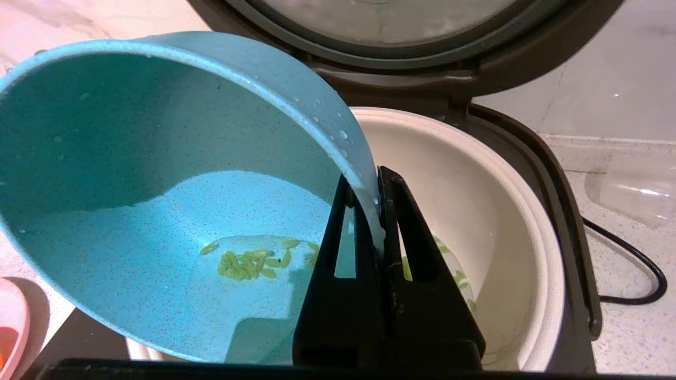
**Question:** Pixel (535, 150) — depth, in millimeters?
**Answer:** 251

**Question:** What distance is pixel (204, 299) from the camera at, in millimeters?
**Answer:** 133

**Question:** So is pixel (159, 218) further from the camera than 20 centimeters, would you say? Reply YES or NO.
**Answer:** NO

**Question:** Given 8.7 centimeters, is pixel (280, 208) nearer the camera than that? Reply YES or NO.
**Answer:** NO

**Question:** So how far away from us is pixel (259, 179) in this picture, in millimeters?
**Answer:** 144

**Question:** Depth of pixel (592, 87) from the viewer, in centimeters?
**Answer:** 35.3

